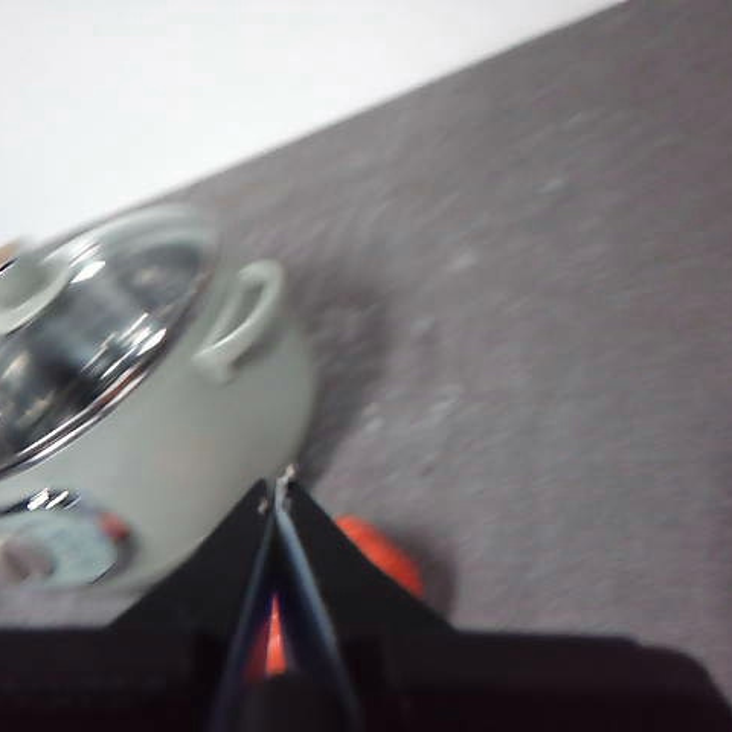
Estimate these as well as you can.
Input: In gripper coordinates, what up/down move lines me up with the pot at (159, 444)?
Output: 9.4 cm down.
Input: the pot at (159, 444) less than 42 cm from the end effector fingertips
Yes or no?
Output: Yes.
